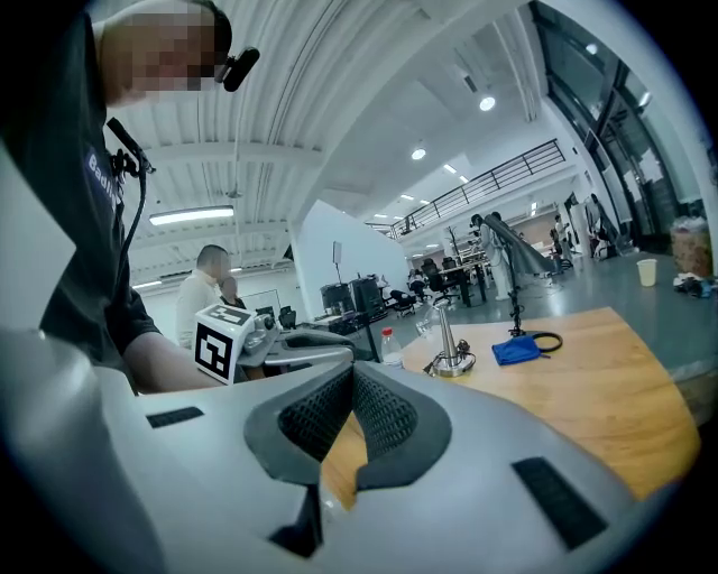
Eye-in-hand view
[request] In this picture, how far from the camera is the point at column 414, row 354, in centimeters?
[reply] 74.9 cm.
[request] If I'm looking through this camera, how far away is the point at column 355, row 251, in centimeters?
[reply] 397.8 cm.
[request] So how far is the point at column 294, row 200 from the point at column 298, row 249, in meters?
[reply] 0.955 m.
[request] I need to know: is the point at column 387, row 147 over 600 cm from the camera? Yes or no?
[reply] No.
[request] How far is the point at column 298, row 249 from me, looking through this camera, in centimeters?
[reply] 321.2 cm.
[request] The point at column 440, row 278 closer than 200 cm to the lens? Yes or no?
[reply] No.
